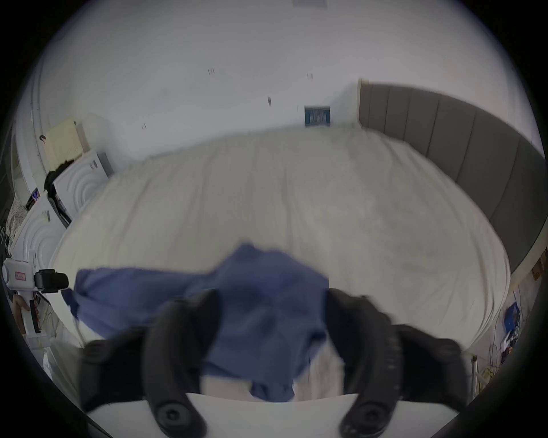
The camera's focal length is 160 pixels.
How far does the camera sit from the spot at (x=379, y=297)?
Close to 18.2 cm.
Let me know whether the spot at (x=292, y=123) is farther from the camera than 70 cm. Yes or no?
Yes
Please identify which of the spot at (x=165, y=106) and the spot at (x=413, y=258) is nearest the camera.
The spot at (x=413, y=258) is nearer.
